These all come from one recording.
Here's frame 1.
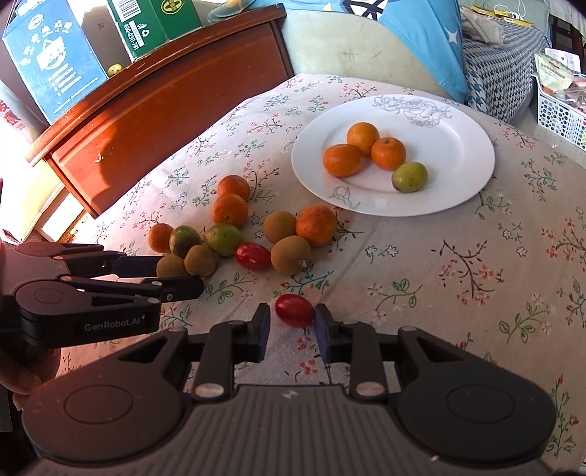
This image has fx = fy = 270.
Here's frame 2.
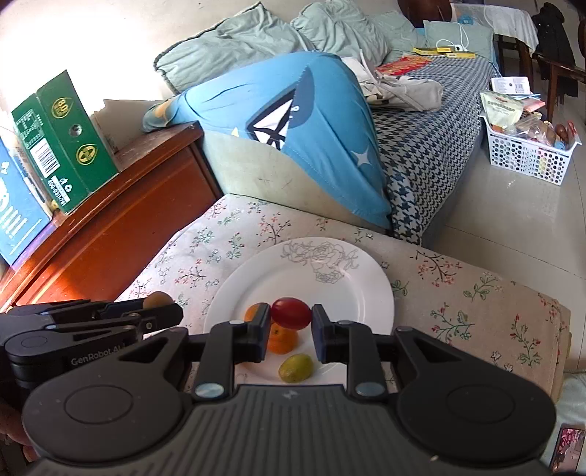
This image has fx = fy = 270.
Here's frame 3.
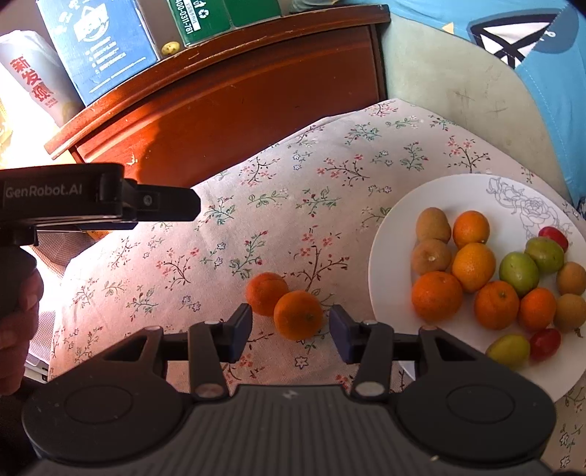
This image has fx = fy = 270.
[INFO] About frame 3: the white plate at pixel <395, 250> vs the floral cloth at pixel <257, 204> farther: floral cloth
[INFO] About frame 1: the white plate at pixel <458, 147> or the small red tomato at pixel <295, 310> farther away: white plate
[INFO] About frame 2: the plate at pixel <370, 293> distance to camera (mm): 257
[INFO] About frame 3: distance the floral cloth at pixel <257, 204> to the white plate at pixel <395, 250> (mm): 156
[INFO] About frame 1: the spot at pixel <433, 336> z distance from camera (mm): 76
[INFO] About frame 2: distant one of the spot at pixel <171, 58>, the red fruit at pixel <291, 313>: spot at pixel <171, 58>
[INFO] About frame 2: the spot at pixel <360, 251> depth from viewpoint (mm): 292
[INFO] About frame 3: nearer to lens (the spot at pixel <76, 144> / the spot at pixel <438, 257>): spot at pixel <438, 257>
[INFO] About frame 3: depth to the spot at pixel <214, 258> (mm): 251
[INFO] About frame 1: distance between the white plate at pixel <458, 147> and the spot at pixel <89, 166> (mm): 485
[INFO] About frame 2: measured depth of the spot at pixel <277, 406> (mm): 52
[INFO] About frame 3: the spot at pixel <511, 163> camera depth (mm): 207
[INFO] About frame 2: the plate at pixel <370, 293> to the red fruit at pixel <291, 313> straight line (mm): 144
